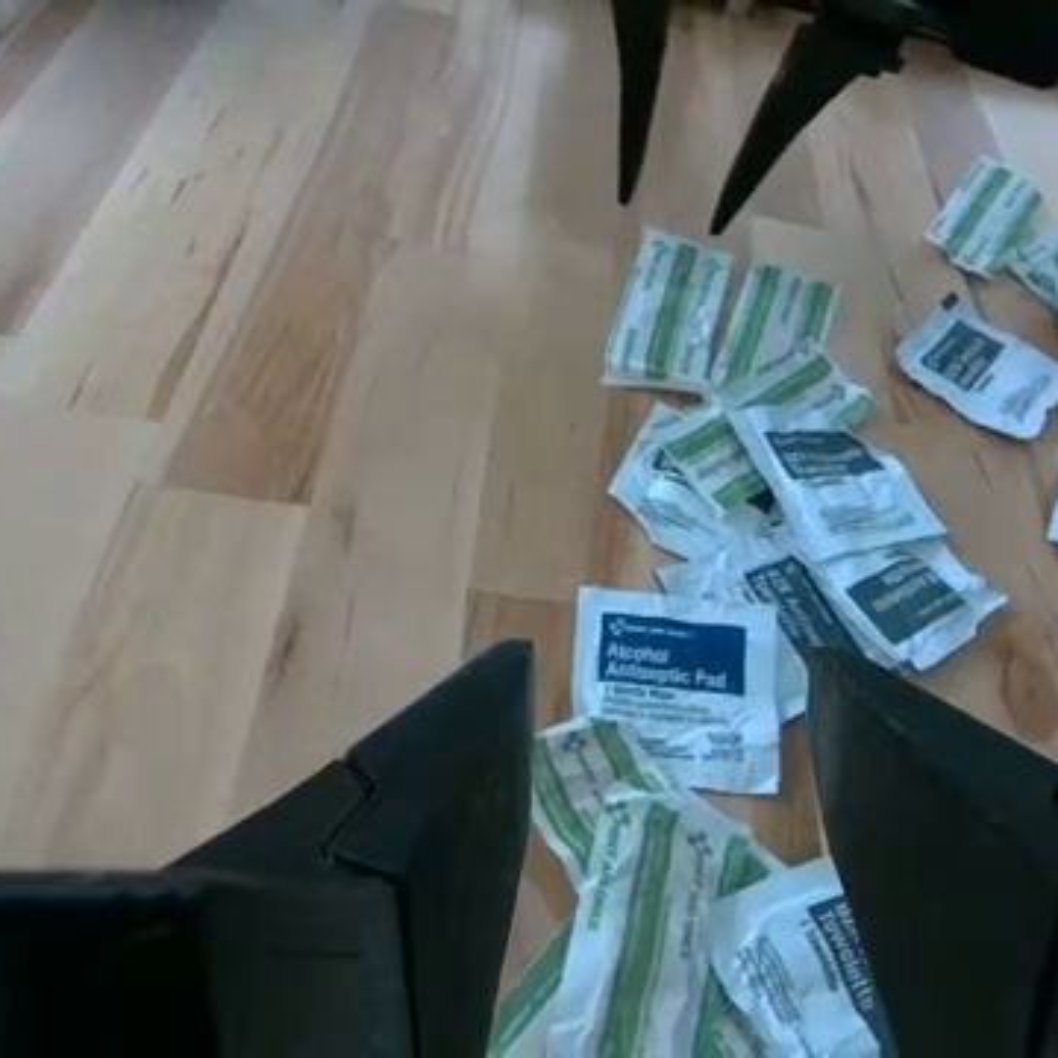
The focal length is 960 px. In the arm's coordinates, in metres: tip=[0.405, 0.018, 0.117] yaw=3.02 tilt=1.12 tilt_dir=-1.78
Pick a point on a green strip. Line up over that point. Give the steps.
Green strip: at (636, 968)
Spot straight below the gripper: (555, 997)
Gap right in the image: about 0.015 m
Gap up in the image: about 0.006 m
Image right, in the arm's axes = (cos(yaw), sin(yaw)) = (cos(3.02), sin(3.02)) = (-0.993, 0.121)
Image up, in the arm's axes = (-sin(yaw), cos(yaw)) = (-0.121, -0.993)
Move = gap right * image right + gap up * image up = 0.015 * (-0.993, 0.121) + 0.006 * (-0.121, -0.993) = (-0.016, -0.004) m
New position = tip + move = (0.405, 0.018) + (-0.016, -0.004) = (0.389, 0.014) m
Distance to move = sqrt((-0.016)^2 + (-0.004)^2) = 0.016 m
Lined up before the move (within 0.02 m)? 0.016 < 0.02, so yes
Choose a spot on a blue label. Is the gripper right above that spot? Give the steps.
Blue label: at (683, 656)
Spot straight below the gripper: (555, 997)
Gap right in the image: about 0.029 m
Gap up in the image: about 0.082 m
Image right, in the arm's axes = (cos(yaw), sin(yaw)) = (cos(3.02), sin(3.02)) = (-0.993, 0.121)
Image up, in the arm's axes = (-sin(yaw), cos(yaw)) = (-0.121, -0.993)
Move = gap right * image right + gap up * image up = 0.029 * (-0.993, 0.121) + 0.082 * (-0.121, -0.993) = (-0.039, -0.078) m
New position = tip + move = (0.405, 0.018) + (-0.039, -0.078) = (0.366, -0.060) m
Distance to move = sqrt((-0.039)^2 + (-0.078)^2) = 0.087 m
Lined up (within 0.02 m)? 0.087 >= 0.02, so no
